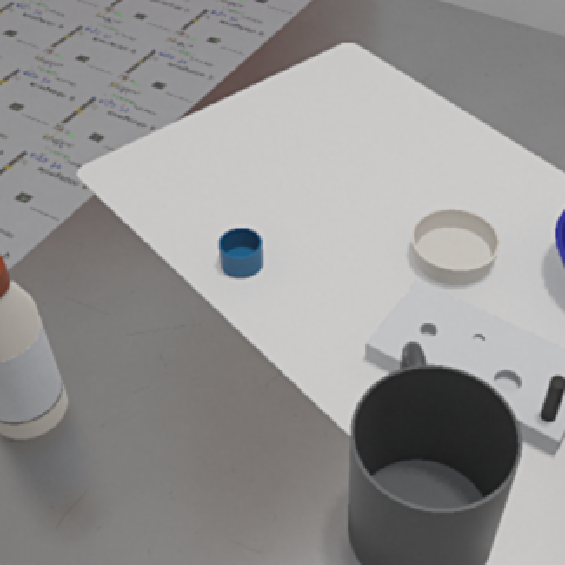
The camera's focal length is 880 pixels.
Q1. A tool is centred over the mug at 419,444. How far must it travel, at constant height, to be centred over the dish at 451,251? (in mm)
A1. 211

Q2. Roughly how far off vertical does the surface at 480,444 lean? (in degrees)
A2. 1

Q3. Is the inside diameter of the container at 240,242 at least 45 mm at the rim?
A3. nope

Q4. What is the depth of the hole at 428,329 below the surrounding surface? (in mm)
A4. 10

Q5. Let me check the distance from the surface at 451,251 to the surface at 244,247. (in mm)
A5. 148

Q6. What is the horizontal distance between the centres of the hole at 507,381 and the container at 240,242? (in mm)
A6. 205

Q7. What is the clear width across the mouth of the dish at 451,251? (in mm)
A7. 59

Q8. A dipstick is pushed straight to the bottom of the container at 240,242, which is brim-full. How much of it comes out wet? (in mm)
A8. 18

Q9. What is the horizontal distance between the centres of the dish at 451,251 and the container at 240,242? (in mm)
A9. 150

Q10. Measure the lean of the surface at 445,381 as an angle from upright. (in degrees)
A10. 0

